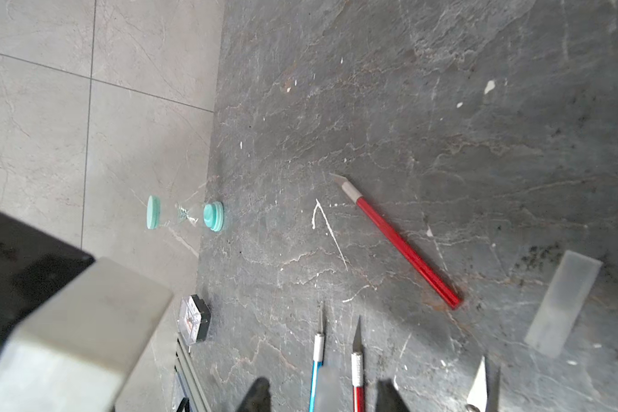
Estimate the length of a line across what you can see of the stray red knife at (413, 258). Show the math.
True size ~ 12.6 cm
Edges: (336, 174), (458, 306)
Size in pixels = sqrt((458 - 336)**2 + (306 - 174)**2) = 180 px
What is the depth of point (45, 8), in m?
0.444
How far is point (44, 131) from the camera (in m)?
0.467
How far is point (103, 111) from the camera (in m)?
0.504
